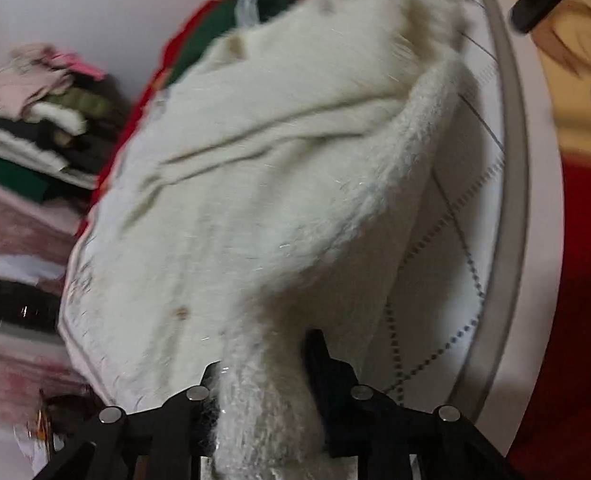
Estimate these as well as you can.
Operator: What's the camera depth reading for point 69,388?
Robot: 53.5 inches
Operator: Depth difference? point 460,50 vs. point 470,261.
Robot: 1.8 inches
Operator: Where in the image can you see a white sweater?
Robot: 255,186
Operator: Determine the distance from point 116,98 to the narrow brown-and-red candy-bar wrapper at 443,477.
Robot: not in frame
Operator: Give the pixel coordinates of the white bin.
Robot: not in this picture
